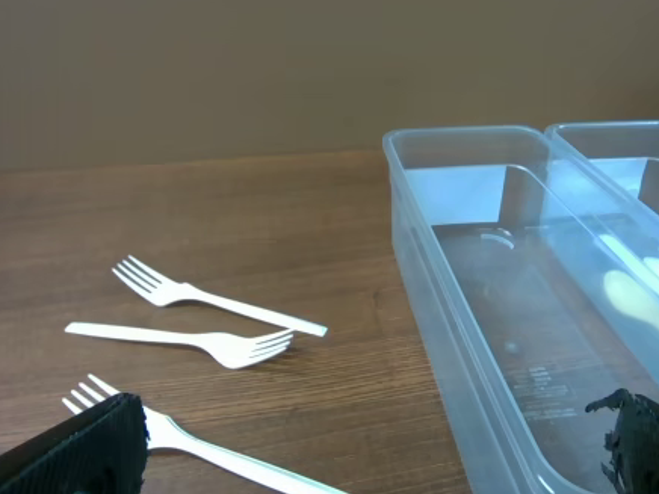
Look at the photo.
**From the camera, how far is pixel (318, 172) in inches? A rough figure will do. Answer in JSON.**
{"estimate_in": 22}

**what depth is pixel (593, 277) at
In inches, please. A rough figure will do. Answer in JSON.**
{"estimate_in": 13}

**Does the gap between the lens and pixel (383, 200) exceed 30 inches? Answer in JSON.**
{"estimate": false}

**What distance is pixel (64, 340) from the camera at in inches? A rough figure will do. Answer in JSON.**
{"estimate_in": 14}

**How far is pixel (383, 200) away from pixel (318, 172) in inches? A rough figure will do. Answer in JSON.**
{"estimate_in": 4}

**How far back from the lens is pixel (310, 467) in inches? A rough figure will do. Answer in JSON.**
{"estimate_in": 10}

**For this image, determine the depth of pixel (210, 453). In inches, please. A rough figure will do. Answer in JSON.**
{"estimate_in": 11}

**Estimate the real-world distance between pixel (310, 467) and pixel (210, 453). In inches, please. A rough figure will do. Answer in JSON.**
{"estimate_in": 2}

